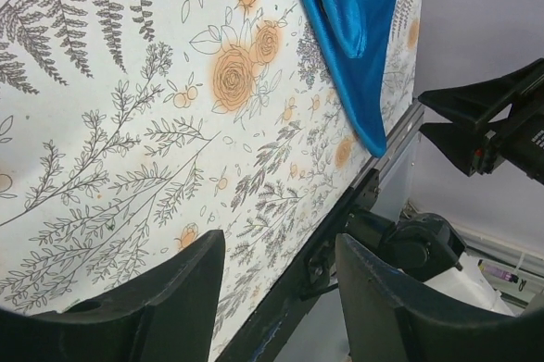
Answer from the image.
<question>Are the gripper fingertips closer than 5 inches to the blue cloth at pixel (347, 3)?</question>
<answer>no</answer>
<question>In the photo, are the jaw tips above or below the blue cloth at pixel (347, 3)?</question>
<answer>below</answer>
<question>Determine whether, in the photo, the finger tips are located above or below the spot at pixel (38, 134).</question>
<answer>below</answer>
